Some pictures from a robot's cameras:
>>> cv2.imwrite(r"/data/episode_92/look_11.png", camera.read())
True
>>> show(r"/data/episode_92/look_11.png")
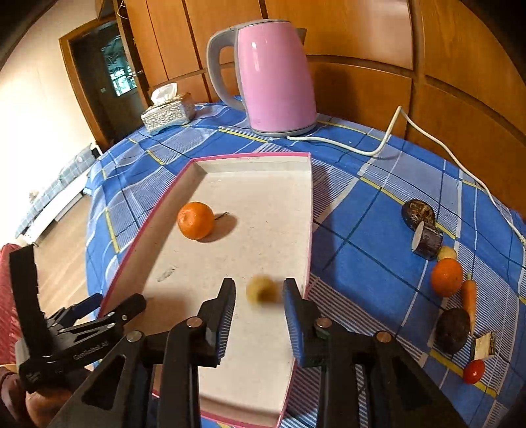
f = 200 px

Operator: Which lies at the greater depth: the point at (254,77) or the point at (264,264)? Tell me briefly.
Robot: The farther one is the point at (254,77).
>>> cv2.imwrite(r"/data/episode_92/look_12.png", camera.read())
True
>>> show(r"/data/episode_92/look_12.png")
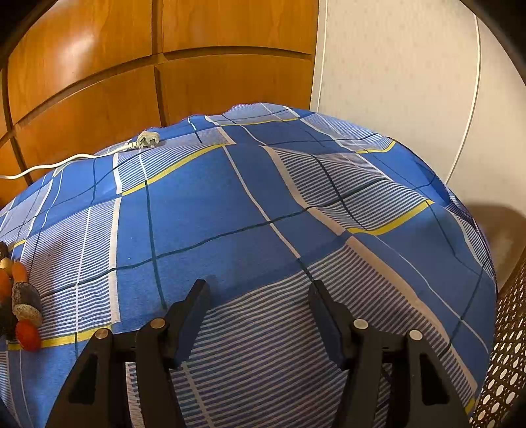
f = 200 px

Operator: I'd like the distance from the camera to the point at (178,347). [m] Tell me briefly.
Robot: It's roughly 0.063 m from the lens.
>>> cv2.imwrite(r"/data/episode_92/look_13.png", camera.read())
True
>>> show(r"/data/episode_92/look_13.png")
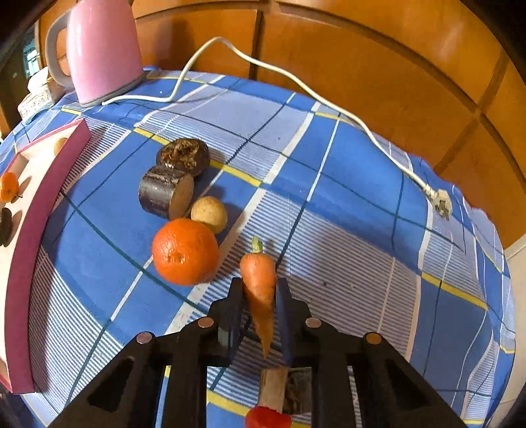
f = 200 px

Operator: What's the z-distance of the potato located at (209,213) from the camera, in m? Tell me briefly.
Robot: It's roughly 0.125 m from the lens.
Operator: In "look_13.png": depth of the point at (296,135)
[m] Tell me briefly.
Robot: I'd say 0.214 m.
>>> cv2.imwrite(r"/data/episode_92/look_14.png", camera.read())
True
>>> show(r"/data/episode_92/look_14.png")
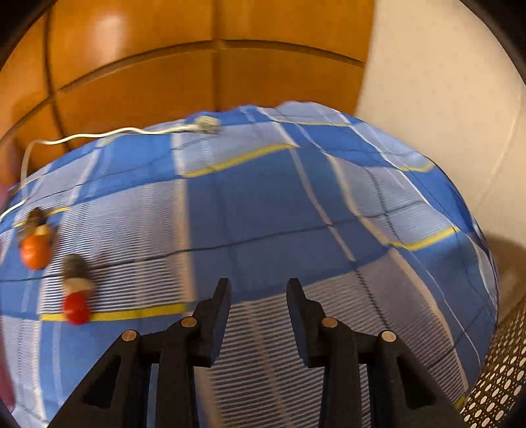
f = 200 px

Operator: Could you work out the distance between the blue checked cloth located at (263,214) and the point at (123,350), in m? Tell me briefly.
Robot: Around 0.158 m, point to point.
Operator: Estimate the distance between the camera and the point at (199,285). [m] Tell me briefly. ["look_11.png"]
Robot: Close to 0.187 m.
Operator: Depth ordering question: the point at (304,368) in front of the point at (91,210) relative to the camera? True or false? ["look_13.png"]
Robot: true
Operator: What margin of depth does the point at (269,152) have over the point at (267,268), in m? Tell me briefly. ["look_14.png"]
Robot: Roughly 0.067 m.
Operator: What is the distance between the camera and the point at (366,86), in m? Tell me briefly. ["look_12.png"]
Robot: About 0.322 m from the camera.
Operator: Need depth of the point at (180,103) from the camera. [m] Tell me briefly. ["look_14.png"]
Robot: It's about 0.342 m away.
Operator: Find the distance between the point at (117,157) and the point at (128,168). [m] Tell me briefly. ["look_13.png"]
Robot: I get 0.030 m.
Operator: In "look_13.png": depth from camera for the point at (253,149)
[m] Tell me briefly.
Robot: It's 0.191 m away.
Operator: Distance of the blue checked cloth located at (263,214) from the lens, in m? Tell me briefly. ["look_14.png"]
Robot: Its depth is about 0.189 m.
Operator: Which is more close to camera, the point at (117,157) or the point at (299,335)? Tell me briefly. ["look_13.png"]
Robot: The point at (299,335) is closer.
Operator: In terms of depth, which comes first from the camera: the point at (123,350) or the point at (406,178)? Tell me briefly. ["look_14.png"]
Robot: The point at (123,350), by the look of it.
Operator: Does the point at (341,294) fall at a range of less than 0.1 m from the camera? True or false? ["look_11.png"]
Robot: false
